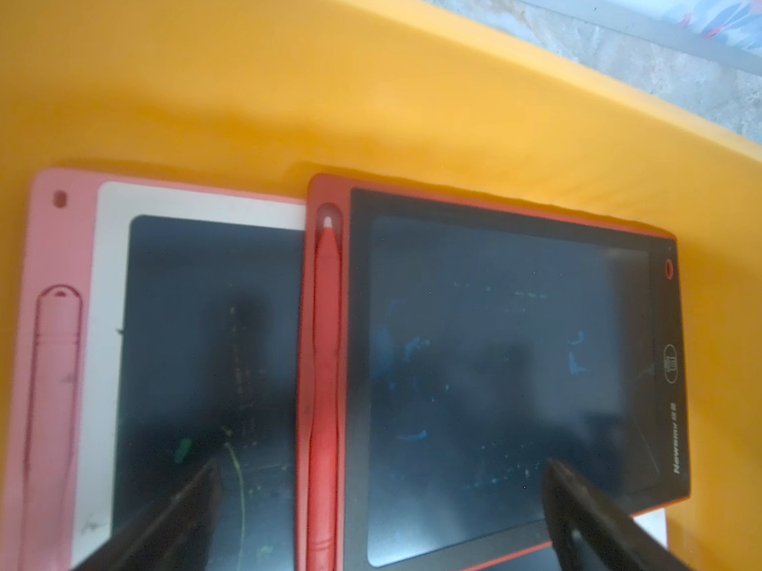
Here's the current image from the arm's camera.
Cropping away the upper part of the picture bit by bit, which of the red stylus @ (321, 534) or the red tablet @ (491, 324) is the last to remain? the red stylus
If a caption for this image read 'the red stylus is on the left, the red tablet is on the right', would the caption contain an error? no
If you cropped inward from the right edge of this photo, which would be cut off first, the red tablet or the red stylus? the red tablet
